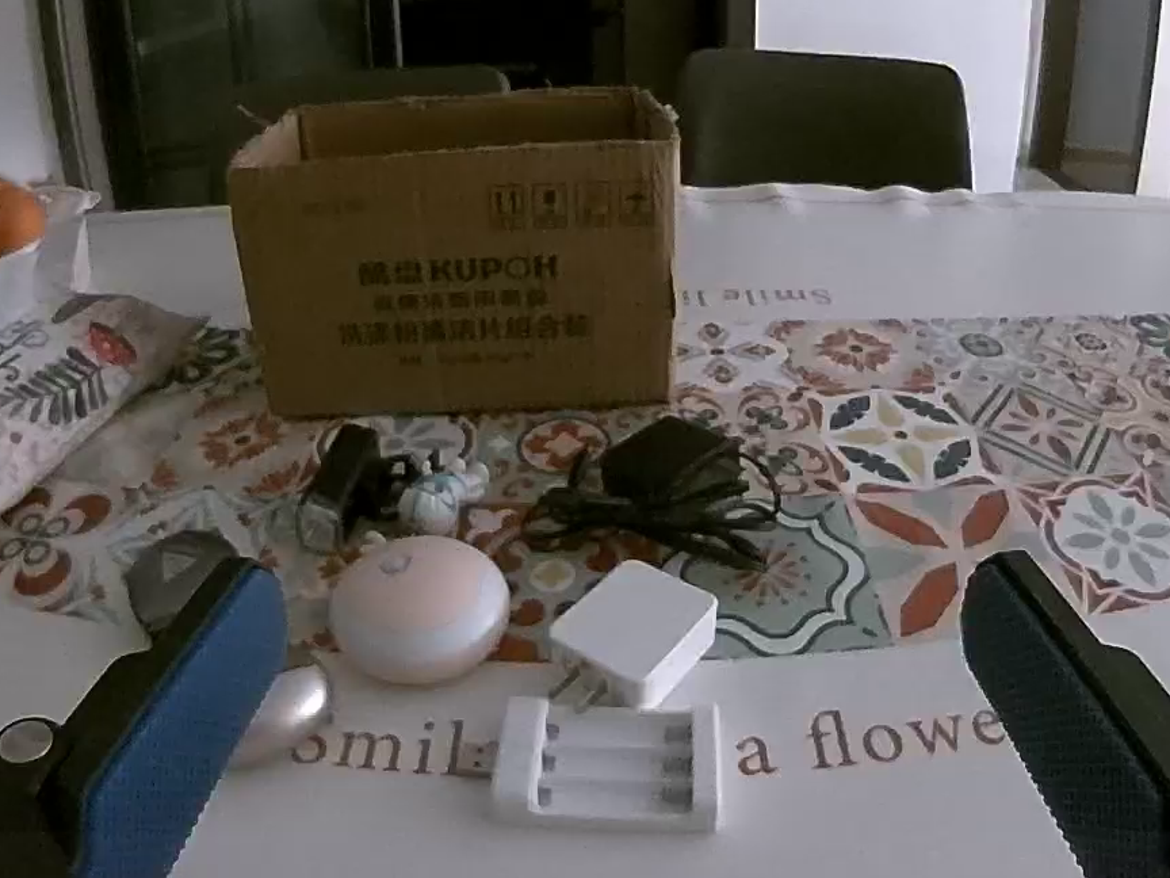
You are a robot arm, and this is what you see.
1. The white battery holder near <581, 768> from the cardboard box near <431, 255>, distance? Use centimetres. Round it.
25 cm
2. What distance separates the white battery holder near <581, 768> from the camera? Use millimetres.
252 mm
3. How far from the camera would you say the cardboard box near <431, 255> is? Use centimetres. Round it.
40 cm
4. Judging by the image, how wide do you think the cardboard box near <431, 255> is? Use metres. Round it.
0.22 m
